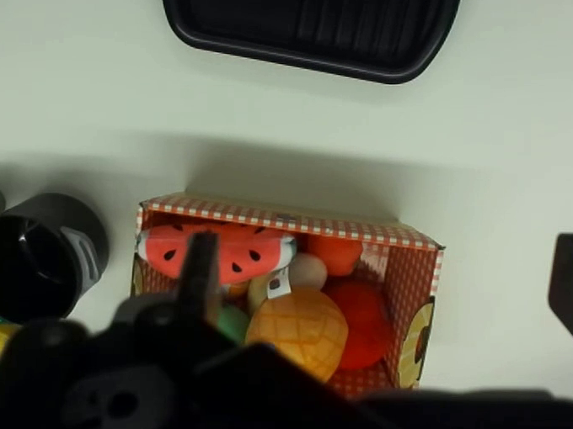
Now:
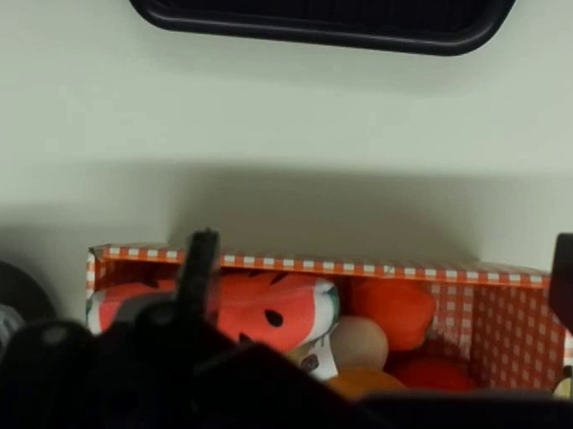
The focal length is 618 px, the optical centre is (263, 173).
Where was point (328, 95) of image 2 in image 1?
[304, 100]
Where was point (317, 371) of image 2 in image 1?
[278, 289]
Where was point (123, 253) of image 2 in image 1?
[161, 207]
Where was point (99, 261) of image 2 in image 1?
[145, 210]
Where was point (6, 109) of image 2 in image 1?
[74, 89]
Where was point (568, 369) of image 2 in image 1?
[432, 298]
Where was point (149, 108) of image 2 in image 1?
[177, 97]
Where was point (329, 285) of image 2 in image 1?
[291, 238]
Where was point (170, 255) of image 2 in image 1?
[191, 211]
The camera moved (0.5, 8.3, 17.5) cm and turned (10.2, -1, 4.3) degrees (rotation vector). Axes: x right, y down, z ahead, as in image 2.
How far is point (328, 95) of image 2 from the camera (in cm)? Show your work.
Match in image 1: (304, 100)
Lens distortion: small
Without the rotation = (304, 100) rotated by (-10.2, 1, -4.3) degrees = (313, 207)
Disparity in y = 207 − 95 = 112 px
Pixels from centre = 207 − 173 = 34 px
Depth = (focal length × move down − pixels from centre × move ahead) ÷ disparity = (618 × 8.3 − 34 × 17.5) ÷ 112 = (5129.4 − 595) ÷ 112 = 4534.4 ÷ 112 = 40.5 cm
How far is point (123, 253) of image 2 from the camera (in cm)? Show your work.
Match in image 1: (161, 207)
Lens distortion: small
Without the rotation = (161, 207) rotated by (-10.2, 1, -4.3) degrees = (177, 327)
Disparity in y = 327 − 253 = 74 px
Pixels from centre = 327 − 173 = 154 px
Depth = (focal length × move down − pixels from centre × move ahead) ÷ disparity = (618 × 8.3 − 154 × 17.5) ÷ 74 = (5129.4 − 2695) ÷ 74 = 2434.4 ÷ 74 = 32.9 cm
